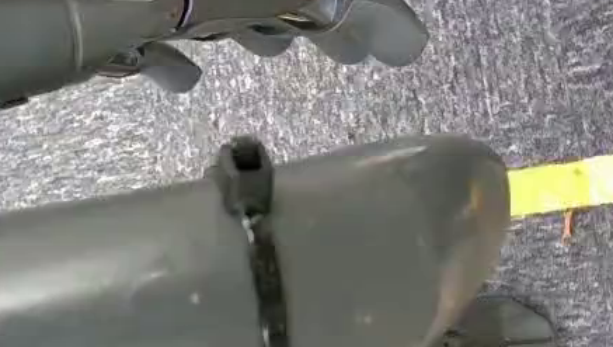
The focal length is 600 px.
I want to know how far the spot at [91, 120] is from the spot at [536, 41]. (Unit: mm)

555

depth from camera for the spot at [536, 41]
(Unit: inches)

23.2

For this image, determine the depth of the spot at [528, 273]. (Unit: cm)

57.4

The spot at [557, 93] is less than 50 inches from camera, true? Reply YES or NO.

YES

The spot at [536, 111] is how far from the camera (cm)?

58.4

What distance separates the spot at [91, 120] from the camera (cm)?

80.4

